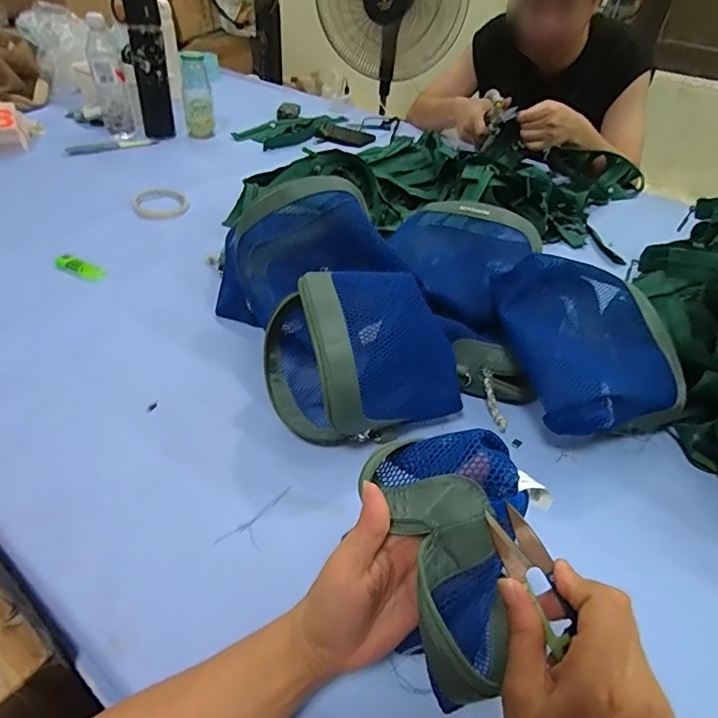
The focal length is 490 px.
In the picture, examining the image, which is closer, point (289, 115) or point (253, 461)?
point (253, 461)

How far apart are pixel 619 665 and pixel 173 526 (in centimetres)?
32.6

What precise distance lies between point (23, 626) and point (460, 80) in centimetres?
136.4

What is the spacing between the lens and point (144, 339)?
580 millimetres

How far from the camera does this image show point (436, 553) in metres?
0.286

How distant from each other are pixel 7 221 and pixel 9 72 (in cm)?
50.5

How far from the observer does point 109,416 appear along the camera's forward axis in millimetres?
489

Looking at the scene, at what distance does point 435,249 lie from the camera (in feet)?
2.134

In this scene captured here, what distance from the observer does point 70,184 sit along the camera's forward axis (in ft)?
2.902

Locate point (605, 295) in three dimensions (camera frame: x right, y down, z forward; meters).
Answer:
(0.304, -0.078, 0.609)

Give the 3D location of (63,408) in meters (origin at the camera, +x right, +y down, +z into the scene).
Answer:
(-0.289, 0.048, 0.482)

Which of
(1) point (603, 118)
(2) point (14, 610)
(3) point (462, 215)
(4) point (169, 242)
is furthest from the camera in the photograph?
(1) point (603, 118)

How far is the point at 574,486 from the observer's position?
0.476 metres

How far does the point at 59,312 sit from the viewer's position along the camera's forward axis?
0.604 metres

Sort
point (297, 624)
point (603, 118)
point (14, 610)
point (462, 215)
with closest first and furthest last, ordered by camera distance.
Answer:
1. point (297, 624)
2. point (14, 610)
3. point (462, 215)
4. point (603, 118)

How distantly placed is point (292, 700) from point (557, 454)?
0.337 metres

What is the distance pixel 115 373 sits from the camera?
1.748 ft

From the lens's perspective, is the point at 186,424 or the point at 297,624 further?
the point at 186,424

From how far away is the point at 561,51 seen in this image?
3.586 feet

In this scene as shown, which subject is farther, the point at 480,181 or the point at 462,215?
the point at 480,181

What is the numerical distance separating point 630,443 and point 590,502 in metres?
0.095

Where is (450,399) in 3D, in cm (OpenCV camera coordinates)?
(9.7, 4.3, 52.0)

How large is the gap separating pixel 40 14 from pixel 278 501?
140.3cm
